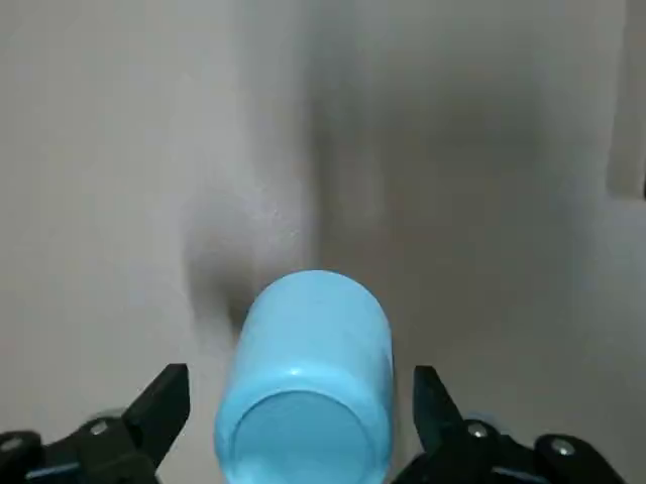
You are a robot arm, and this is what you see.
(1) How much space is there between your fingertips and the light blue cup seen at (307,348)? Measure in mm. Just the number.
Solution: 39
